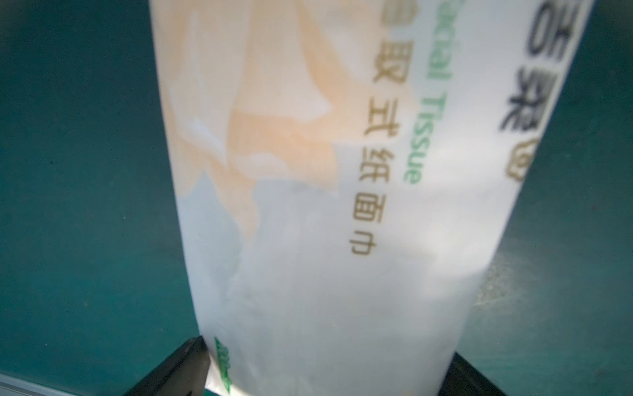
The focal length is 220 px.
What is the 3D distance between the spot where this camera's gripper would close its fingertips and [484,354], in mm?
94

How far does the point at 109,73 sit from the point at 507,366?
24.3 cm

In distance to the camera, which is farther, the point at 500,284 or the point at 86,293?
the point at 86,293

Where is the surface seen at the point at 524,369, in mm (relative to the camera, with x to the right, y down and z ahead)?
(109, 78, 113)

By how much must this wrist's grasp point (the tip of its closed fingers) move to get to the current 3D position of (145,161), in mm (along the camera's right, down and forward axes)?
(-90, -73, 23)

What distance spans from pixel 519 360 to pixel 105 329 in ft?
0.890

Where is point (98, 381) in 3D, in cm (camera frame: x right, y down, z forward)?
(-19.0, 14.3, 19.4)

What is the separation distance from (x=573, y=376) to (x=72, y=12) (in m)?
0.289

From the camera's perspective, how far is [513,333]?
0.356 feet

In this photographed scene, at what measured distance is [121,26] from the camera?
0.099 m

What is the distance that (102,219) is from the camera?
0.445ft

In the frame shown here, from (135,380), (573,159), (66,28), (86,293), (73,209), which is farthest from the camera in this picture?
(135,380)

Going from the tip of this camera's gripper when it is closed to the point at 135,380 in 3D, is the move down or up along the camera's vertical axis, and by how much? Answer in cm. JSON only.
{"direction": "down", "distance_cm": 8.4}

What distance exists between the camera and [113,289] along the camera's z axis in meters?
0.153

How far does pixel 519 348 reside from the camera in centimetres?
11.0

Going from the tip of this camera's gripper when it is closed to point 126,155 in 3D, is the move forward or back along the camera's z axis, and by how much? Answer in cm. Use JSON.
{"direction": "forward", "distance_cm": 2.4}

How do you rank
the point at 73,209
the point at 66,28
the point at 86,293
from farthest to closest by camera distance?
the point at 86,293 → the point at 73,209 → the point at 66,28

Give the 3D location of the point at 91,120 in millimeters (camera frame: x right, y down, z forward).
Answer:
(-117, -43, 117)

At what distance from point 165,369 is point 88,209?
0.120m

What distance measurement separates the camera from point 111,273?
148mm

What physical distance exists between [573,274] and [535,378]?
0.058 meters

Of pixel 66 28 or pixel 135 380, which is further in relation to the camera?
pixel 135 380

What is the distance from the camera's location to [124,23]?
99 mm

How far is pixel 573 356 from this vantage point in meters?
0.106

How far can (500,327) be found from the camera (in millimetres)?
109

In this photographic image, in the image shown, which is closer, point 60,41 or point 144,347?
point 60,41

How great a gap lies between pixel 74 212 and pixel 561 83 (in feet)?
0.810
